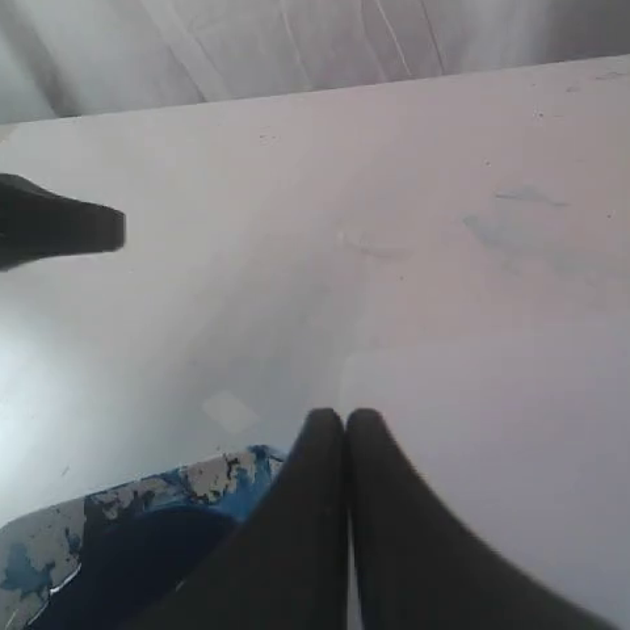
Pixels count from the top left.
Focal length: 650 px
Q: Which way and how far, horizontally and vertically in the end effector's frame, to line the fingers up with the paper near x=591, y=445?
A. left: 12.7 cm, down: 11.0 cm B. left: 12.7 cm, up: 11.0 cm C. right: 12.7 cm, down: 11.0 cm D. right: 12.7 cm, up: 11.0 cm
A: C
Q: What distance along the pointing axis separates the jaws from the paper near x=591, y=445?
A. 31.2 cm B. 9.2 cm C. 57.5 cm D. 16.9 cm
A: D
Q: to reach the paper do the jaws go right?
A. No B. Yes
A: B
